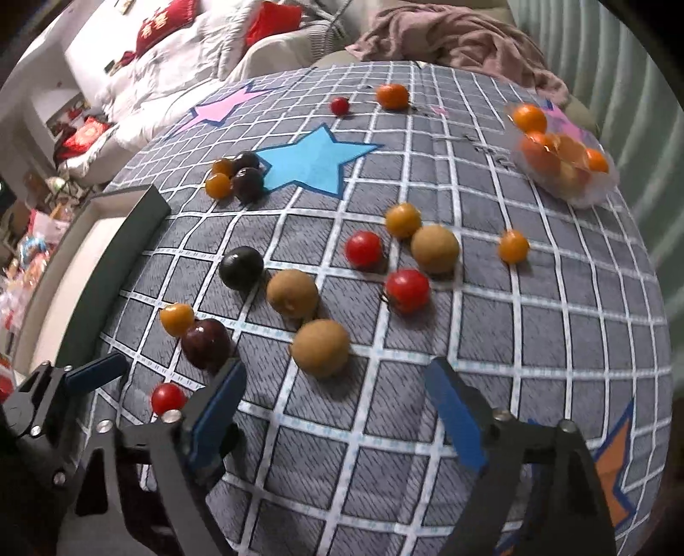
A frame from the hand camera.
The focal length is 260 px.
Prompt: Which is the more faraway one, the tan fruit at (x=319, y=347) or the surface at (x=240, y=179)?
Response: The surface at (x=240, y=179)

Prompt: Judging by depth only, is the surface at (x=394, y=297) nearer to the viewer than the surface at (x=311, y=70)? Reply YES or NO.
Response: YES

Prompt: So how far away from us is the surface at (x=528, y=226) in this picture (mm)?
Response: ~149 mm

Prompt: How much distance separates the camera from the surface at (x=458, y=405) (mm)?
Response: ~77 mm

